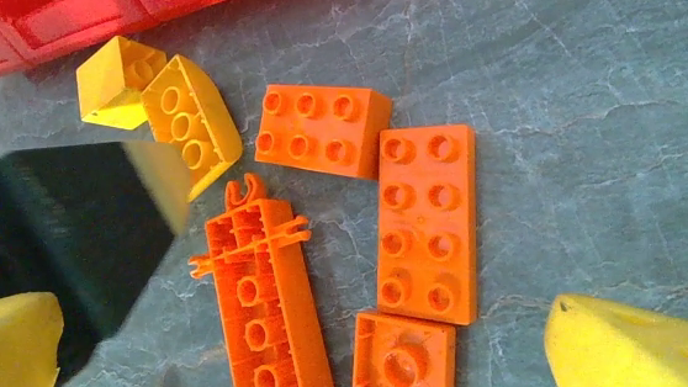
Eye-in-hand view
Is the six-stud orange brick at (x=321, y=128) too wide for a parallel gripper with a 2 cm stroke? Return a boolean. True
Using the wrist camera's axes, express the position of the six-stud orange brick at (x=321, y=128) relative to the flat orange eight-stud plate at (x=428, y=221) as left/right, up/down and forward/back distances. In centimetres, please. 3.5 cm left, then 3.1 cm up, then 1.9 cm forward.
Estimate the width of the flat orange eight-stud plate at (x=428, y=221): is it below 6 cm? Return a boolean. True
